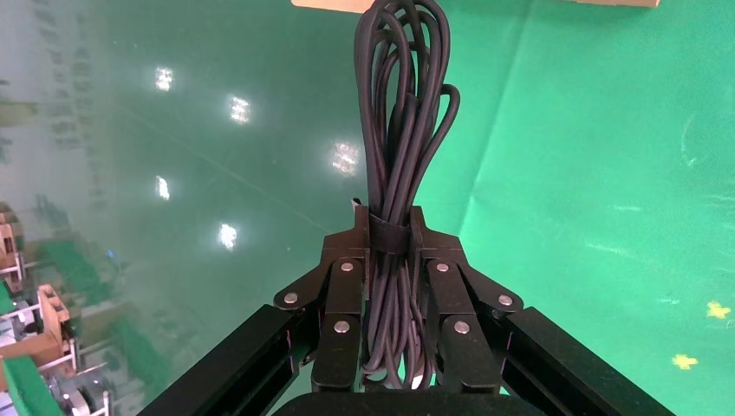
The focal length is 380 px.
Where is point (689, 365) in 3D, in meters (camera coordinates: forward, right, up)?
(0.323, 0.277, -0.132)

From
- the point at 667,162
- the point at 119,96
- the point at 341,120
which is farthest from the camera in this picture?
the point at 119,96

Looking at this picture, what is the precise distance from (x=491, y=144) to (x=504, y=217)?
7.5cm

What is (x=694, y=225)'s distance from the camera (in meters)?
0.304

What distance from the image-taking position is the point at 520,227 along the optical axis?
37.5 cm

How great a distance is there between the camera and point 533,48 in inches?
13.16

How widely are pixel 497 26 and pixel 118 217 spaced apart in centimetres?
93.8

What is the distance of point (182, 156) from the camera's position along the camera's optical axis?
683 millimetres

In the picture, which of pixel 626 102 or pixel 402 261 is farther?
pixel 626 102

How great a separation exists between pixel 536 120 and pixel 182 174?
611 mm

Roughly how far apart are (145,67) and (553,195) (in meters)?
0.723

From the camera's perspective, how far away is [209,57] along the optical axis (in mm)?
579

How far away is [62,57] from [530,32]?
105.1 cm

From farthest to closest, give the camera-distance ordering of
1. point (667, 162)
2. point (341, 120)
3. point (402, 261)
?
1. point (341, 120)
2. point (667, 162)
3. point (402, 261)

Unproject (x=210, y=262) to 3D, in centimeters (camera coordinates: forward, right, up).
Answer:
(70.4, -29.6, -9.3)

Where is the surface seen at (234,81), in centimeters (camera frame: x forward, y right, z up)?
(55.8, -19.9, 19.6)

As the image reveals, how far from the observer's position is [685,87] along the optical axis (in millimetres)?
290

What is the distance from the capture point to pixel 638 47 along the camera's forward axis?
299mm

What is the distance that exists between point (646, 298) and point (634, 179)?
0.350ft

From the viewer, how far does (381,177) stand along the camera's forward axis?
156mm

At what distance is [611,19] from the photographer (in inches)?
11.92

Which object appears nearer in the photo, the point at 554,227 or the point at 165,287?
the point at 554,227

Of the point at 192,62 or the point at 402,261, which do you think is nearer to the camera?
the point at 402,261
